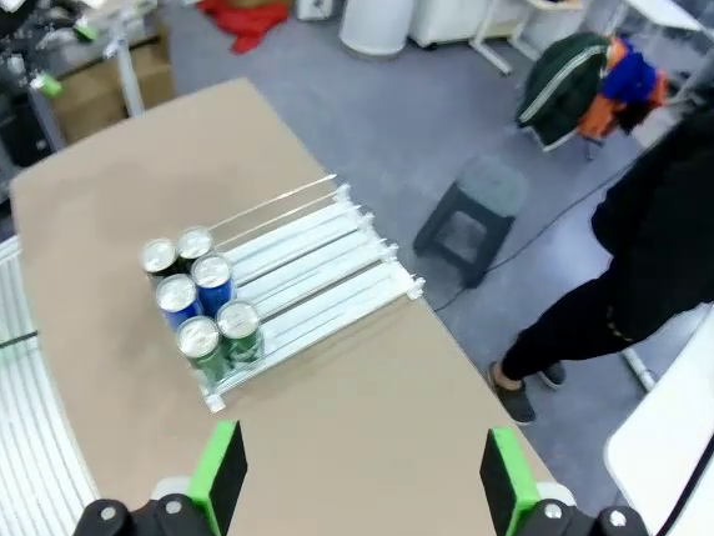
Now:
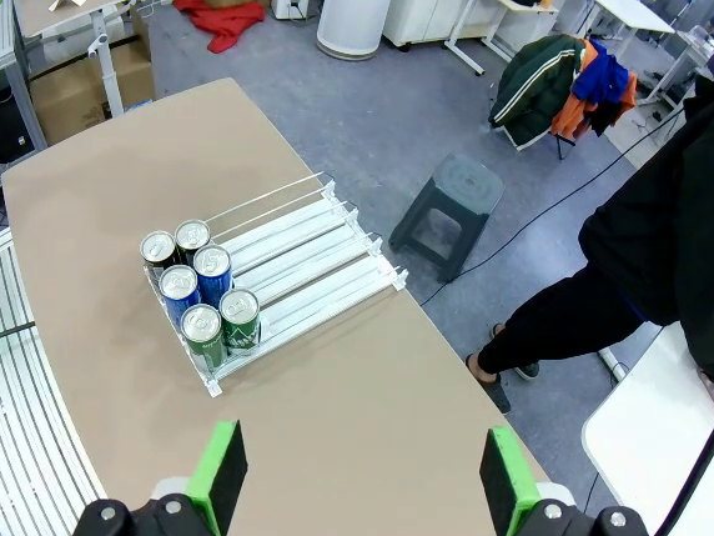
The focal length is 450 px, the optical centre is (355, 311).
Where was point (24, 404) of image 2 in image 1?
[29, 414]
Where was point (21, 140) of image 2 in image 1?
[41, 144]
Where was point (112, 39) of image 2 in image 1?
[133, 41]
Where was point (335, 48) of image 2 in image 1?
[358, 48]
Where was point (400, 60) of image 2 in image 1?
[425, 60]
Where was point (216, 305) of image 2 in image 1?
[215, 318]
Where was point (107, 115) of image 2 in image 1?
[127, 118]
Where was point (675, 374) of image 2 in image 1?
[704, 388]
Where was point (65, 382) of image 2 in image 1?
[67, 393]
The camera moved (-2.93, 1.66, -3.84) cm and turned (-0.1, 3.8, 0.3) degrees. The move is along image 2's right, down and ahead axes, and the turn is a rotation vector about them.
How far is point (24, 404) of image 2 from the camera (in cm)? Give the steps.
Match in image 1: (29, 414)
Lens distortion: too large to triangulate
Depth: about 68.2 cm
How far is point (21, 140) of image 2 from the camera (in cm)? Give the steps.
Match in image 1: (41, 144)
Lens distortion: too large to triangulate
Depth: about 147.2 cm
